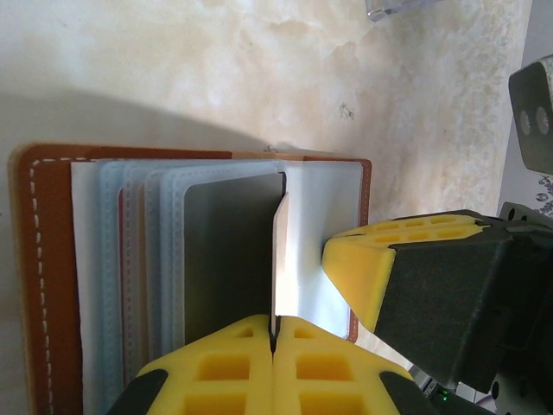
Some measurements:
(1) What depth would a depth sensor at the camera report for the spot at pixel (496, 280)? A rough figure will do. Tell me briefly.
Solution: Looks like 113 mm.
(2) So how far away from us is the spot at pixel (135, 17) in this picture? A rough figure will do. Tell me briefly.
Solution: Roughly 85 mm.
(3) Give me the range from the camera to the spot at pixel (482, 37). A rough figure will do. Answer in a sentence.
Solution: I'd estimate 306 mm.
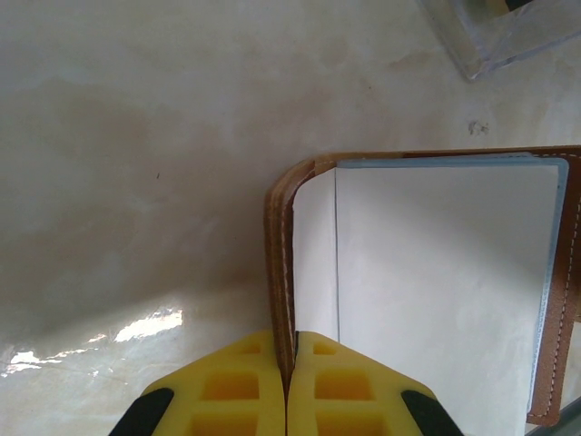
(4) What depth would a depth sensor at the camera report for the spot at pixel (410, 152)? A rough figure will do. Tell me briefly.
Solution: Looks like 145 mm.
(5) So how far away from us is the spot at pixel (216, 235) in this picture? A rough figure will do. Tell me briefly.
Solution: Roughly 117 mm.
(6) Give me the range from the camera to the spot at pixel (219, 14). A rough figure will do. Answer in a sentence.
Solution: I'd estimate 103 mm.
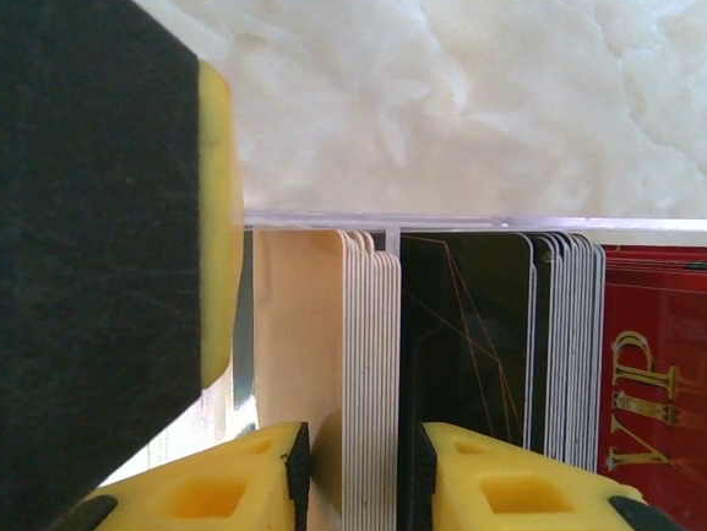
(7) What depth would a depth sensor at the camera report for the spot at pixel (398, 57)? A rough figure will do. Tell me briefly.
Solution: Looks like 142 mm.
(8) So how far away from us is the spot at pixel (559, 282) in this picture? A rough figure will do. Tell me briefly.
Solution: Roughly 82 mm.
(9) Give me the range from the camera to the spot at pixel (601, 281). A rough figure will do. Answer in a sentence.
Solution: I'd estimate 85 mm.
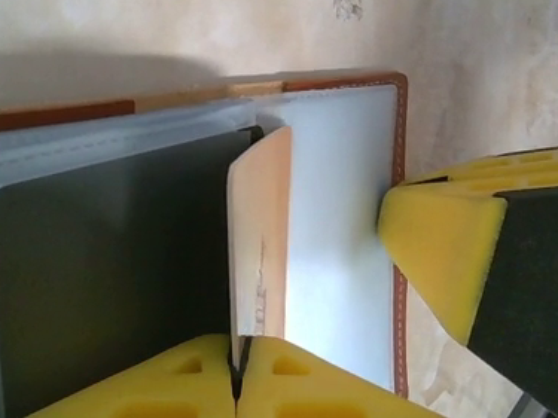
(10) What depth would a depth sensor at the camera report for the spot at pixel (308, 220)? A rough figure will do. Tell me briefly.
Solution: Looks like 142 mm.
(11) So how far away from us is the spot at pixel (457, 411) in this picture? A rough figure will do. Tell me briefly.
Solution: Roughly 267 mm.
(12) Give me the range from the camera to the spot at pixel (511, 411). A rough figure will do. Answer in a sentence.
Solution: I'd estimate 341 mm.
